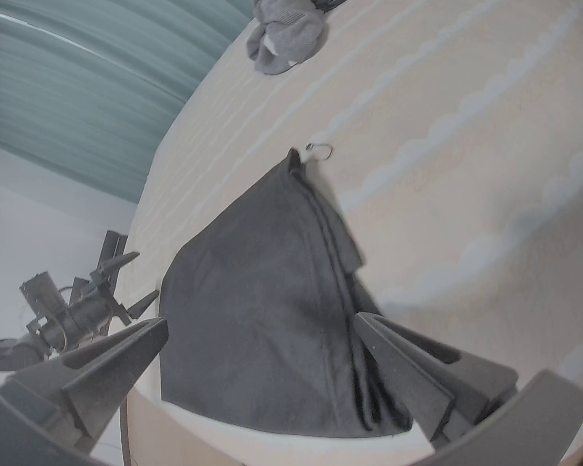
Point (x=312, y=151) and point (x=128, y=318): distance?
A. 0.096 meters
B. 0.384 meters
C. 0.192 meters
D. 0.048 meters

B. 0.384 meters

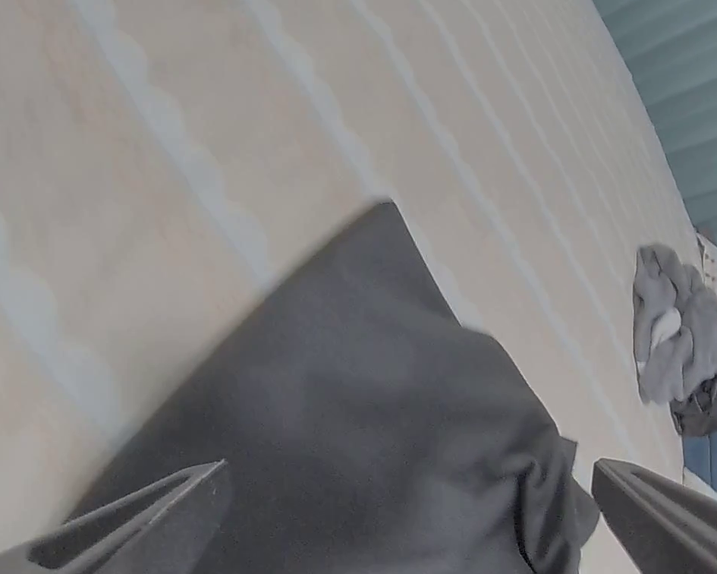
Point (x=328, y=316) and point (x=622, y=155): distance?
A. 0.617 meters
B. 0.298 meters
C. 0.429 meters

A. 0.617 meters

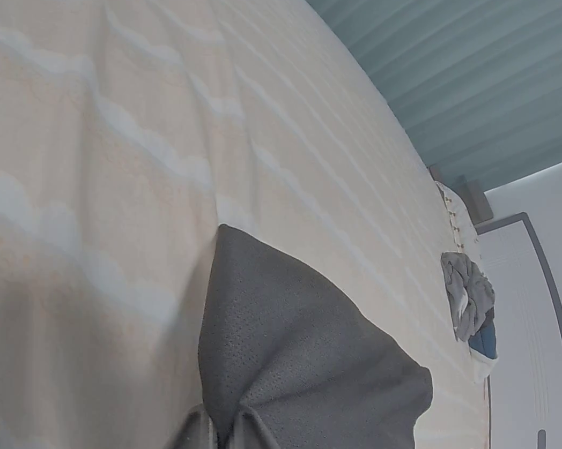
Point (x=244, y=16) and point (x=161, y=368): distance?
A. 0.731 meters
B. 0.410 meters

B. 0.410 meters

